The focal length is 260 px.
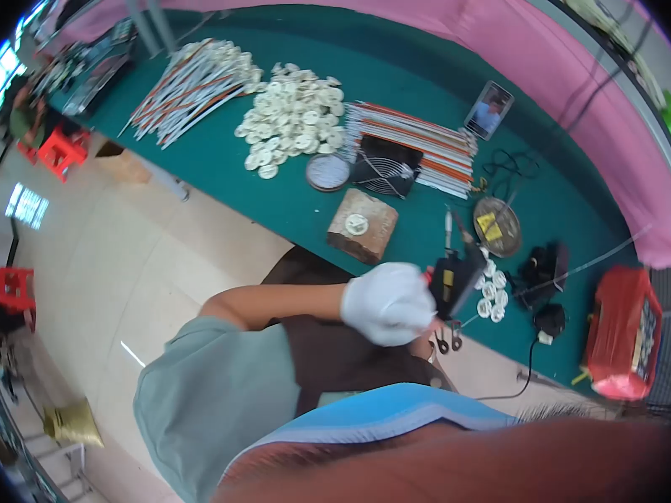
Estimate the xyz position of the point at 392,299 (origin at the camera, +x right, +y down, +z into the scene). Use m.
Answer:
(0.058, 0.049, 0.256)

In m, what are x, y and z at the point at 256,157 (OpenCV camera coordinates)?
(-0.170, -0.202, 0.512)

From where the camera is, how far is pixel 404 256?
1.709ft

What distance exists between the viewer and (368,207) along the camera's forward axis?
1.540 ft

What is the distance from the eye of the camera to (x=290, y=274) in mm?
550

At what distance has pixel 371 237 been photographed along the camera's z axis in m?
0.448

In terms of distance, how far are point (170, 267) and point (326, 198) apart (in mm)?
1047

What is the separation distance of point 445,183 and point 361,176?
196 mm

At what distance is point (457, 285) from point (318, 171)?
364mm

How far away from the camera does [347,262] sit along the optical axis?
486 millimetres

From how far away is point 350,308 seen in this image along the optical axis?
298mm

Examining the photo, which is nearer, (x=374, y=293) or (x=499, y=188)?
(x=374, y=293)

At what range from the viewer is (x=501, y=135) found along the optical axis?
571 mm

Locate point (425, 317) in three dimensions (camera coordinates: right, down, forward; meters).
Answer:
(0.092, 0.067, 0.246)

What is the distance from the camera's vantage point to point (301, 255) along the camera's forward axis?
2.054 ft

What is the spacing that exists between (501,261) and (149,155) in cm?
92.6

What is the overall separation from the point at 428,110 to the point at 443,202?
40.5cm

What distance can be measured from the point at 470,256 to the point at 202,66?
2.687 feet

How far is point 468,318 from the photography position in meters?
0.469
